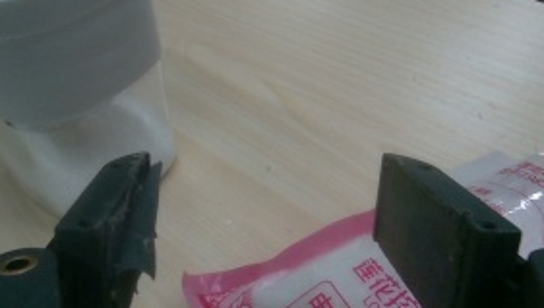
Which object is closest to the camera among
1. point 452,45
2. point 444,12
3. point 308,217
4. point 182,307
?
point 182,307

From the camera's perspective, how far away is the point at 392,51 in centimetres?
31.1

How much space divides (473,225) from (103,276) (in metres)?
0.059

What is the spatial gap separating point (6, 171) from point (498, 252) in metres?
0.232

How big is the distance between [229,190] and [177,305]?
0.064 m

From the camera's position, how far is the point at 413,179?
0.276 ft

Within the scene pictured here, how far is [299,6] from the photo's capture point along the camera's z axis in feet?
1.155

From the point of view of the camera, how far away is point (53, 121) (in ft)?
0.473

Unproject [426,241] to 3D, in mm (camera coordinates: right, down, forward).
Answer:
(28, 16, 80)

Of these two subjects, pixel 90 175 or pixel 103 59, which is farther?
pixel 90 175

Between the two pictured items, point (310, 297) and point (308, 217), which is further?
point (308, 217)

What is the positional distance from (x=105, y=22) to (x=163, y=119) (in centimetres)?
6.9

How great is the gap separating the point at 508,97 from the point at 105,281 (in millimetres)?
282

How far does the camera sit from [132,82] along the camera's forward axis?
0.520ft

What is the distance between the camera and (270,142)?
0.241 m

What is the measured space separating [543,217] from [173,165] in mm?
162

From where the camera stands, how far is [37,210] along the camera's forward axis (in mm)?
200

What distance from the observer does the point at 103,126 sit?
166 millimetres

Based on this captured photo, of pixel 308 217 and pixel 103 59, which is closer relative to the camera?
pixel 103 59

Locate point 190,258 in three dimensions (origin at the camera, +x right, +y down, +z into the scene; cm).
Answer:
(-3.7, 4.7, 18.8)

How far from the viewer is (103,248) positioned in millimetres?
64

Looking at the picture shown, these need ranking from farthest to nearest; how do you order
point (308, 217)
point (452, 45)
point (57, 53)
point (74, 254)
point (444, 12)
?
point (444, 12), point (452, 45), point (308, 217), point (57, 53), point (74, 254)

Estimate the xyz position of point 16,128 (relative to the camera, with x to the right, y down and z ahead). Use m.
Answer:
(-0.096, -0.010, 0.149)
